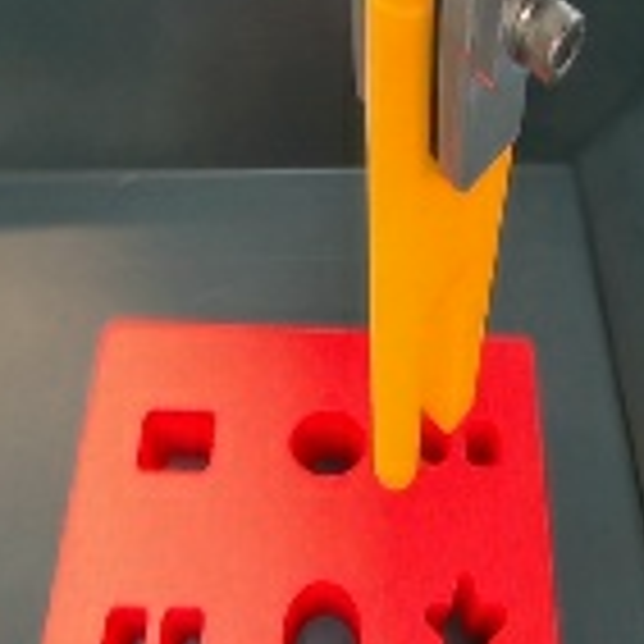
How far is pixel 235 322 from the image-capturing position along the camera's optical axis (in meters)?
0.447

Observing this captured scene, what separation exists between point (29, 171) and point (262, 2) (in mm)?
184

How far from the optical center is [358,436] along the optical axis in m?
0.376

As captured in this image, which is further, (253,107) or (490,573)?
(253,107)

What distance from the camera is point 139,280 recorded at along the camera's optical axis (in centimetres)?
45.9

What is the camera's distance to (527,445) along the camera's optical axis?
0.361 metres

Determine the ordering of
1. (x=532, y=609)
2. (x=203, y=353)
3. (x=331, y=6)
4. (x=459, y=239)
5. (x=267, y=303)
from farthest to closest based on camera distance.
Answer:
(x=267, y=303), (x=331, y=6), (x=203, y=353), (x=532, y=609), (x=459, y=239)

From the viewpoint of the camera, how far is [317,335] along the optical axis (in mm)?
386

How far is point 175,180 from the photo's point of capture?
487 mm

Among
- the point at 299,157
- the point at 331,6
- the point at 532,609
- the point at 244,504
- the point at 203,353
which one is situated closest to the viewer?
the point at 532,609

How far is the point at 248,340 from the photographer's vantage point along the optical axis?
38.6 centimetres

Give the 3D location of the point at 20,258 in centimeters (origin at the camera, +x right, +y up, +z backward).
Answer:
(-18.7, 3.1, -46.6)

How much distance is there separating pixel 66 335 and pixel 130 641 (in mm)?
156

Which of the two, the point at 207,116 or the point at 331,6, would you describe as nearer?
the point at 331,6

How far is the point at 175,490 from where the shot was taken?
1.171 feet

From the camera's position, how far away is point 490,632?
35.0cm

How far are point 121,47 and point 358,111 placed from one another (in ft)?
0.489

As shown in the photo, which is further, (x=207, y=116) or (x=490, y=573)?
(x=207, y=116)

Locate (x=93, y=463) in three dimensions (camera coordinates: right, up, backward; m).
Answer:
(-0.109, -0.050, -0.363)

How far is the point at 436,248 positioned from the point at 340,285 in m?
0.289

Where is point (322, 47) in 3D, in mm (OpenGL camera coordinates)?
(0, 129, -439)

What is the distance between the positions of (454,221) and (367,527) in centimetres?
20.5

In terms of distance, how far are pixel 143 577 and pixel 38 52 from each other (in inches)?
9.65
